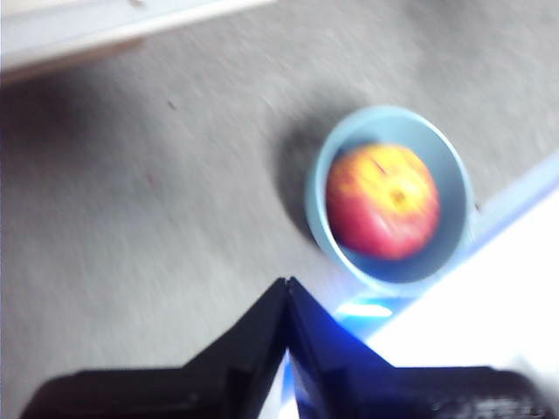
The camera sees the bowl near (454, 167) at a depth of 28.3 centimeters.
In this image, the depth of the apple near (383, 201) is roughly 23.8 centimeters.
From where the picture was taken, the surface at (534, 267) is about 38.0 centimeters away.
